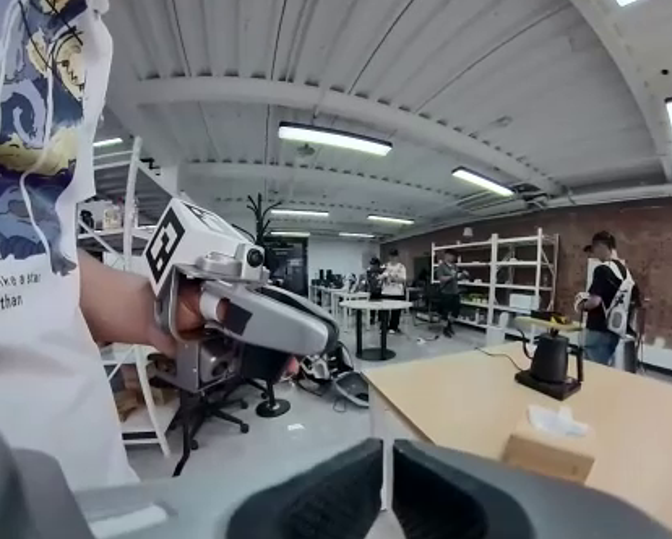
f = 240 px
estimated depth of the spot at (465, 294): 5.01 meters.
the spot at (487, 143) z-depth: 2.70 meters.
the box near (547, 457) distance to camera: 0.24 meters.
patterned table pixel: Not in frame.
